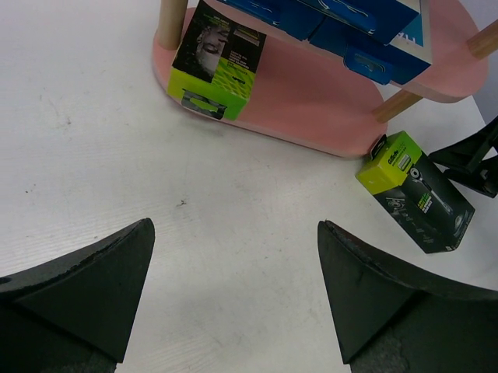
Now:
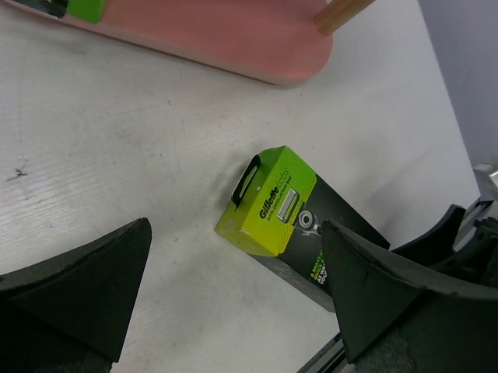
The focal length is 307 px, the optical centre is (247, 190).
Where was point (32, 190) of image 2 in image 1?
[187, 213]
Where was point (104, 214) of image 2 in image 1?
[224, 233]
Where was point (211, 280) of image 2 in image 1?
[287, 291]
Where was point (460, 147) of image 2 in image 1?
out of view
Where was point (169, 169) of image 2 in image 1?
[265, 209]
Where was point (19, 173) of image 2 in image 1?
[182, 203]
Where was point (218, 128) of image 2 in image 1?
[299, 185]
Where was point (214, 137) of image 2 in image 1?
[296, 191]
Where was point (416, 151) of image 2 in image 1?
hidden
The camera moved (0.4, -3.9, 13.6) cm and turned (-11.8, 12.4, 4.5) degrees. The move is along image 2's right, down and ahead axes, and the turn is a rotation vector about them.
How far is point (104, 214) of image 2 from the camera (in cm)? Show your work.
Match in image 1: (224, 233)
Lens distortion: small
Corrected for the turn = (224, 233) rotated by (11.8, -12.4, -4.5) degrees = (156, 174)
Parallax in x = 156 - 104 = 52 px
Pixels from centre = 156 - 247 = -91 px
Depth = (focal length * move right - pixels from centre * move ahead) / parallax = (307 * 0.4 - (-91) * 13.6) / 52 = (122.8 - (-1237.6)) / 52 = 1360.4 / 52 = 26.2 cm
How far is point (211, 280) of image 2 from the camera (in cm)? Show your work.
Match in image 1: (287, 291)
Lens distortion: small
Corrected for the turn = (287, 291) rotated by (11.8, -12.4, -4.5) degrees = (225, 223)
Parallax in y = 223 - 280 = -57 px
Pixels from centre = 223 - 190 = 33 px
Depth = (focal length * move down - pixels from centre * move ahead) / parallax = (307 * (-3.9) - 33 * 13.6) / (-57) = (-1197.3 - 448.8) / (-57) = -1646.1 / (-57) = 28.9 cm
